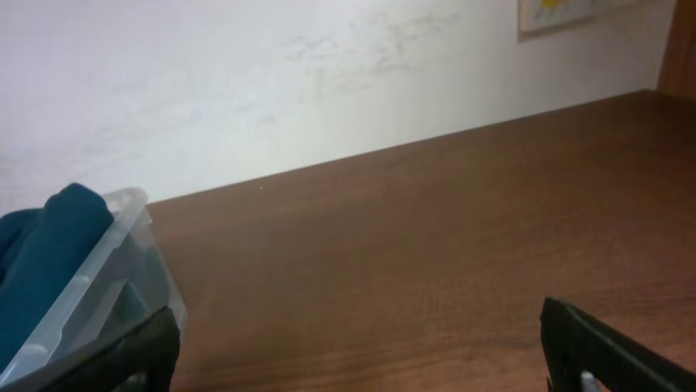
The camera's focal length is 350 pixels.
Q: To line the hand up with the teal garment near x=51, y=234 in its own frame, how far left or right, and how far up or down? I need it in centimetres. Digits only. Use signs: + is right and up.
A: -18.6, -4.4
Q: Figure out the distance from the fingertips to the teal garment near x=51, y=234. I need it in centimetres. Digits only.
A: 22.5
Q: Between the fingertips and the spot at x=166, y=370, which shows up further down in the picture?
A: the spot at x=166, y=370
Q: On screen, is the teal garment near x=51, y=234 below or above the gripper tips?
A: above
